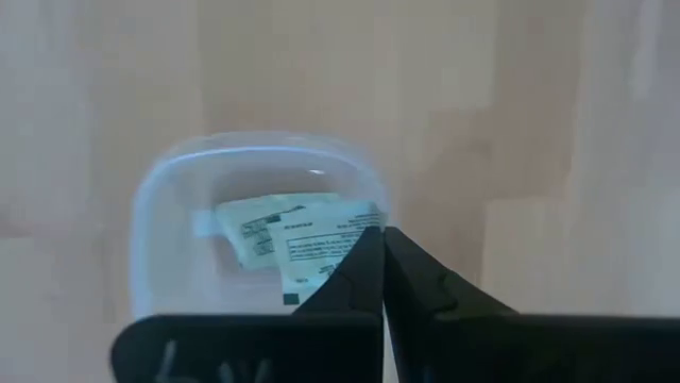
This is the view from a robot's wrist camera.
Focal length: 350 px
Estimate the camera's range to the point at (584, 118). roughly 7.1 in
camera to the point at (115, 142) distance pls roughly 5.8 in
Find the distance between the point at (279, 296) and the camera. roughly 6.6 in
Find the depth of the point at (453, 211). roughly 7.0 in
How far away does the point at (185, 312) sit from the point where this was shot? roughly 6.4 in
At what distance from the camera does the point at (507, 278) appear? roughly 7.5 in
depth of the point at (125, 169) roughly 5.9 in
